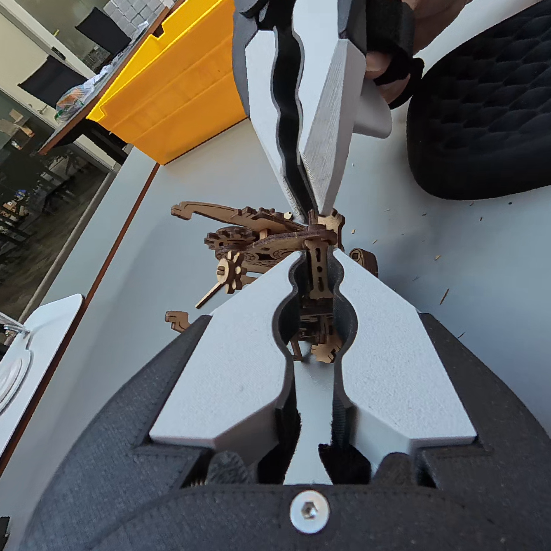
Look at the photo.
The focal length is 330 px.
Check: the point at column 53, row 75 nearer than 2 m to camera?
[A] Yes
[B] No
=> B
whats closer to the camera the point at column 293, row 198 or the point at column 177, row 373
[A] the point at column 293, row 198
[B] the point at column 177, row 373
=> B
Report the depth value at the point at column 448, row 270.
[A] 0.085 m
[B] 0.151 m
[C] 0.048 m
=> B
I'm trying to tell which is farther from the camera, the point at column 29, row 294 or the point at column 48, row 228.
[A] the point at column 48, row 228
[B] the point at column 29, row 294
=> A
Please tell me the depth of the point at column 480, row 279 as seen from the camera.
[A] 0.064 m
[B] 0.299 m
[C] 0.139 m
=> C
I want to know how far the point at column 448, row 270 is from the point at column 177, row 373.
[A] 0.130 m
[B] 0.253 m
=> A
